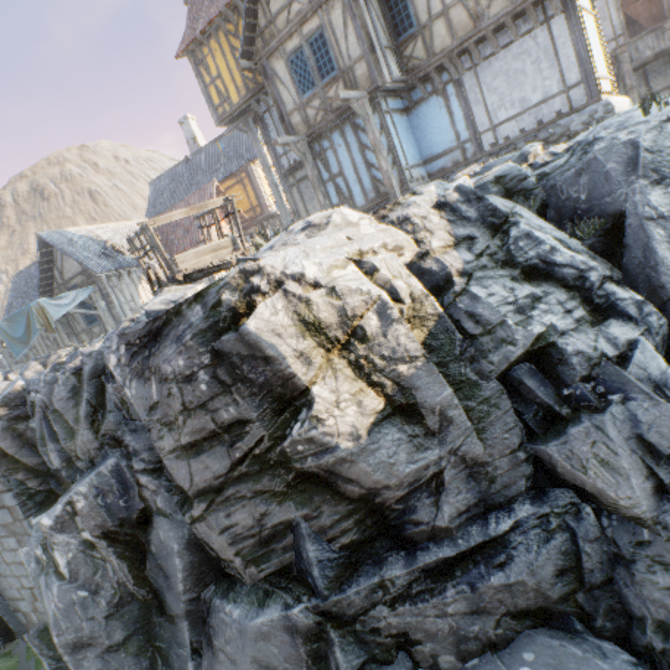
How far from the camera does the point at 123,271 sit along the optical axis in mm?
22895

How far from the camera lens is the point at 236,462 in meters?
6.28

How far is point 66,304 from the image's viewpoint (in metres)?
20.0

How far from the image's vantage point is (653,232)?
763cm

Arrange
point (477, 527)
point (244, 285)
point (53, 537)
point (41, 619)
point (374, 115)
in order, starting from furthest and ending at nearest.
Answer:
point (374, 115)
point (41, 619)
point (53, 537)
point (477, 527)
point (244, 285)

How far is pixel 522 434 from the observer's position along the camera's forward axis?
6627 millimetres

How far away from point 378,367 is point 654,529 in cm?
384

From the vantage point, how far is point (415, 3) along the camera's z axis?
14424mm

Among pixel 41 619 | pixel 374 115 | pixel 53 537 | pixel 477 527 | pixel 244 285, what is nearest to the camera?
pixel 244 285

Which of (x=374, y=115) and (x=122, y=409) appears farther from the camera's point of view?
(x=374, y=115)

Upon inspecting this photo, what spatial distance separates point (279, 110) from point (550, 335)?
13.7m

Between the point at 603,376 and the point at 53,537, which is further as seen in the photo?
the point at 53,537

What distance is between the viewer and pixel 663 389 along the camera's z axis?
6574mm

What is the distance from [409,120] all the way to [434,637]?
14.9 meters

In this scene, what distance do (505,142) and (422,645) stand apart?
44.6 feet

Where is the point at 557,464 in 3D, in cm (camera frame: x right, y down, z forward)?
(288, 171, 636)

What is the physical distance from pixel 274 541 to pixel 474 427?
127 inches

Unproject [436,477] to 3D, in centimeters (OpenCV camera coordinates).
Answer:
(135, 195, 643)

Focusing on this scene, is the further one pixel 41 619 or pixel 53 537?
pixel 41 619

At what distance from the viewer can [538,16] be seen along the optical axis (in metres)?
13.5

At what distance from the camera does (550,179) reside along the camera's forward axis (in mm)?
9417

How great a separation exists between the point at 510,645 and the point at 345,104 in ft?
48.0

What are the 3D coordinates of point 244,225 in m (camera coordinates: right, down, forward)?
(-5.66, -6.60, 28.65)
